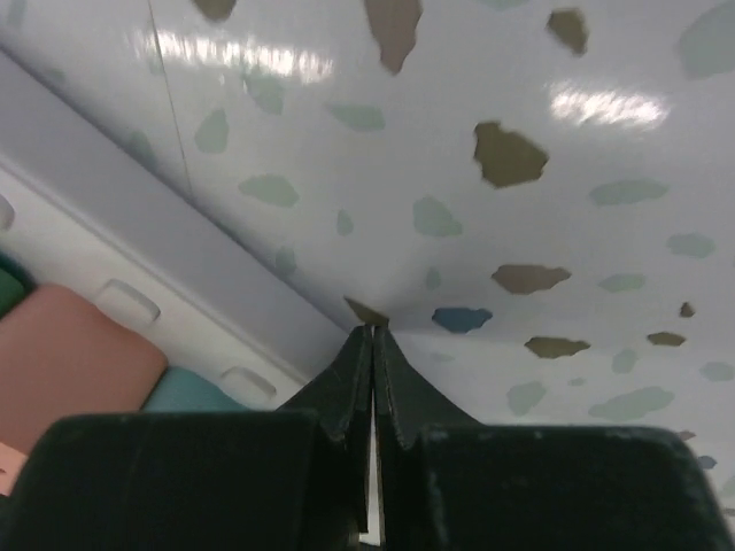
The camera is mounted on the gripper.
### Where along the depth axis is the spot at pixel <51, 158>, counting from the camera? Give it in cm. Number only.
11.0

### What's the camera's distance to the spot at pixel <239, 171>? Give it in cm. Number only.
12.5

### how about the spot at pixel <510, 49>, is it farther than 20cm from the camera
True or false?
False

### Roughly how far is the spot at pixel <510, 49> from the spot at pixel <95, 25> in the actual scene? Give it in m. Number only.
0.096

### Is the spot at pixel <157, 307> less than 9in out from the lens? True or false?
True

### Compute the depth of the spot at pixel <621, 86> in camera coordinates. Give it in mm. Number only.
94

